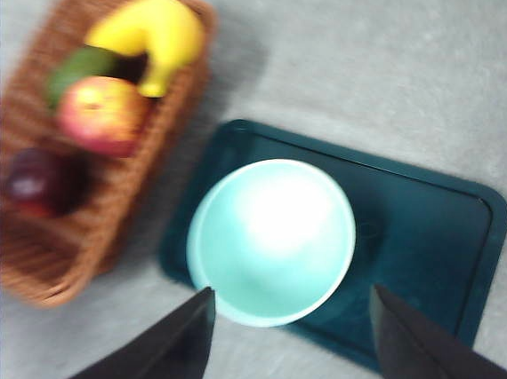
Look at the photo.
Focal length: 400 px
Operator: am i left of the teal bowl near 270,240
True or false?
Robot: false
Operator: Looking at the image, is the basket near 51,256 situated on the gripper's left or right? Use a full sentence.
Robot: With the gripper as reference, the basket near 51,256 sits to the left.
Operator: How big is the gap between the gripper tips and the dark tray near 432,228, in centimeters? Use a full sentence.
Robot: The dark tray near 432,228 is located 22.6 cm from the end effector's fingertips.
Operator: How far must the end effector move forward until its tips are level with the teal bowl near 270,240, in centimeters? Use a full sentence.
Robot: The axial distance from the jaws to the teal bowl near 270,240 is 20.5 cm.
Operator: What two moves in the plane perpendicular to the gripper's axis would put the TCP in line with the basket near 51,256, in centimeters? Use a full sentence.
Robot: It's 22.3 cm left and 11.1 cm down in the gripper's frame.
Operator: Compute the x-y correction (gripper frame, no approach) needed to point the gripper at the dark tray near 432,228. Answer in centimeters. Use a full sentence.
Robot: It's 11.2 cm right and 6.3 cm down in the gripper's frame.
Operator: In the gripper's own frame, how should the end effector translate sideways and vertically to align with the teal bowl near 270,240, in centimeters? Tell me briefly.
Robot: Go 1.8 cm left and 8.2 cm down.
